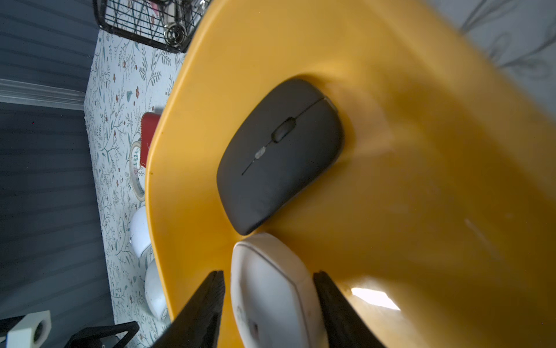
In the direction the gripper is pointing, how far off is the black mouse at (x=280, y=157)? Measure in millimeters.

37 mm

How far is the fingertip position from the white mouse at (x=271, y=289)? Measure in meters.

0.010 m

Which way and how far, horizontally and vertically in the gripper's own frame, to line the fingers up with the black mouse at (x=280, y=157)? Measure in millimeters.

5 mm right, 46 mm up

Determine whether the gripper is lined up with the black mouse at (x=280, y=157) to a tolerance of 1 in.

No

